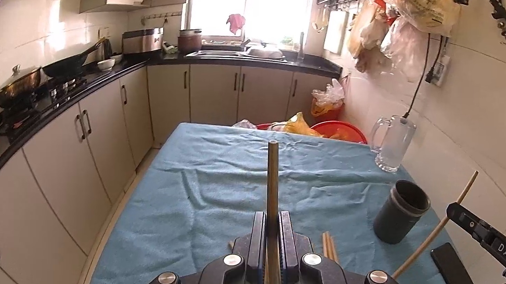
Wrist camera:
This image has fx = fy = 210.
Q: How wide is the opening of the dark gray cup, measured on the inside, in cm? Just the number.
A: 7
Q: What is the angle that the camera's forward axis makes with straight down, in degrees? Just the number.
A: 60
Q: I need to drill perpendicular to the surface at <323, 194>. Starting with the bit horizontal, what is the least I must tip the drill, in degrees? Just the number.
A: 90
